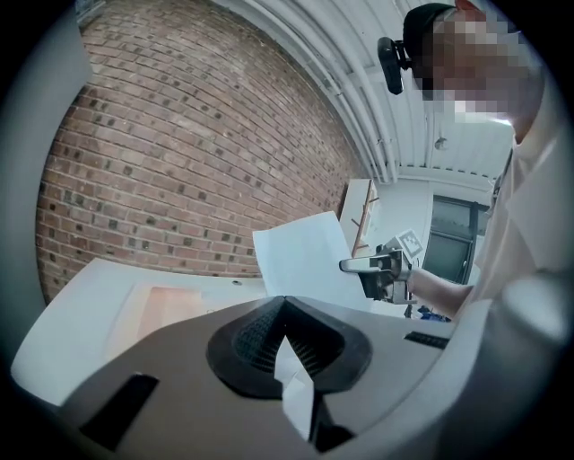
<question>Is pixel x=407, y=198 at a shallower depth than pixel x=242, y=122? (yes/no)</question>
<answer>No.</answer>
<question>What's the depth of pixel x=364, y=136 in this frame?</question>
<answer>1.40 meters.</answer>
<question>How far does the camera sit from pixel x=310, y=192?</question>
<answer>1.12 meters.</answer>
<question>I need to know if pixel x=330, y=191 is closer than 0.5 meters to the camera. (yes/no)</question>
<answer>No.</answer>
